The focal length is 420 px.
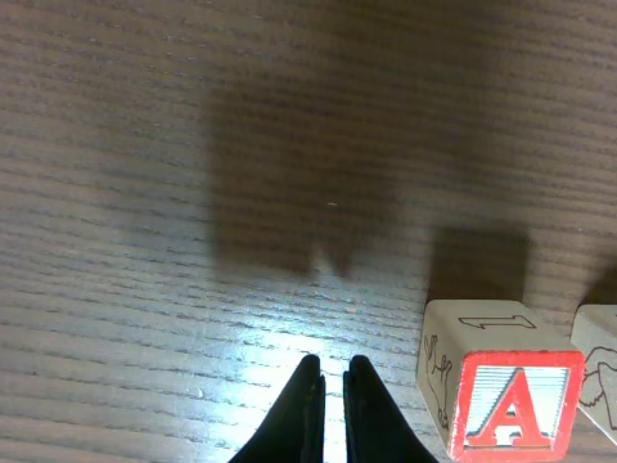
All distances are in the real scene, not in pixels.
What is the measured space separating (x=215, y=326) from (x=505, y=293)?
0.280ft

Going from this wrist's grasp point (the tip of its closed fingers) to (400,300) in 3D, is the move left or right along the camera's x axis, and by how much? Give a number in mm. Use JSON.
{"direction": "right", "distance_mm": 22}

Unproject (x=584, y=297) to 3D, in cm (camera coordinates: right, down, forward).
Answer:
(8.3, 2.0, 12.1)

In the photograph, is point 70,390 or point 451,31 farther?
point 70,390

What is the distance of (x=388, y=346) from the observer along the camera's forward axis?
0.12 m

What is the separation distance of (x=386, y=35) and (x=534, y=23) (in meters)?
0.04

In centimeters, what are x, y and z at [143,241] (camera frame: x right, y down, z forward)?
(-4.4, 0.3, 11.5)

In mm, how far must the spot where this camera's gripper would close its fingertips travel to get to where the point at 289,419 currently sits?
29

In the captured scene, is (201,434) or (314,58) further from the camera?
(201,434)

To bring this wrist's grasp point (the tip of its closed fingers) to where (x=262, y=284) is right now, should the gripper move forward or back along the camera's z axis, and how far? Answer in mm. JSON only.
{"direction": "forward", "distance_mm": 23}

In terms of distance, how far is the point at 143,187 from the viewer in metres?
0.11

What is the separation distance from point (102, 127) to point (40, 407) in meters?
0.08

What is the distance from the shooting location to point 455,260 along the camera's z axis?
0.12 metres

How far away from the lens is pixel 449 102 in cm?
10.8

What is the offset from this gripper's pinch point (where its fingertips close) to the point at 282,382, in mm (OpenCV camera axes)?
(-12, 11, 30)

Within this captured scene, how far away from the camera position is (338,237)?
0.379 ft

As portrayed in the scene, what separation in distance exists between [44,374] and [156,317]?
1.47 inches

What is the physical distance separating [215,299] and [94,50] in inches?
2.75

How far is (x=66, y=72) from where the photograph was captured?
0.344 feet

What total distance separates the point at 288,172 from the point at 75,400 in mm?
92

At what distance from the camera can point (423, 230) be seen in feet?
0.38

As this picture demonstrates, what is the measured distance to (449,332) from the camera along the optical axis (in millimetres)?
102

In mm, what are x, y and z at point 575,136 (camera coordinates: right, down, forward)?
(73, -26, 110)

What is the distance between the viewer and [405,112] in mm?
108
